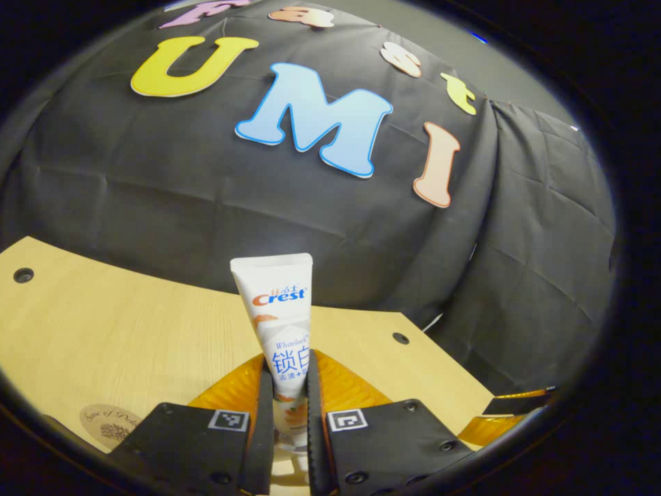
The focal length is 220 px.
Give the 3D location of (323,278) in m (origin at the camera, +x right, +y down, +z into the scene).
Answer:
(-0.019, 0.108, 0.682)

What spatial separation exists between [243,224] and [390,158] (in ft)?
1.692

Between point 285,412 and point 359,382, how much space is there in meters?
0.046

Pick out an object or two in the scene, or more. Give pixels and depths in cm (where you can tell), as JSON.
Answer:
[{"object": "coaster", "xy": [109, 421]}, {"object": "white toothpaste tube", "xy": [279, 317], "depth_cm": 8.5}]

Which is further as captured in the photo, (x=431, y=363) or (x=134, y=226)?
(x=431, y=363)

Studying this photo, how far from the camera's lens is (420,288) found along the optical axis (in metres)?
0.861

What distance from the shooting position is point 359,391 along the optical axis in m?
0.087

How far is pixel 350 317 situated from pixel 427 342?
1.032 ft

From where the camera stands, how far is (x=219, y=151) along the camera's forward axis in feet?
1.558

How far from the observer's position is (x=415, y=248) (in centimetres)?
78.4

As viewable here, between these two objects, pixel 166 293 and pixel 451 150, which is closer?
pixel 166 293

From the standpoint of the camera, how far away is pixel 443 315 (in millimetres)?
979

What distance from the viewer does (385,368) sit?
1.408 ft

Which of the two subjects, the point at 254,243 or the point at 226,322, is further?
the point at 254,243

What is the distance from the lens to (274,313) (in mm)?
83

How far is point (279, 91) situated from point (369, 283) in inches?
29.95

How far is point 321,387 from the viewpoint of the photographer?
0.090 meters

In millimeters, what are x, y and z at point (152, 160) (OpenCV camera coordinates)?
(-458, -278, 400)
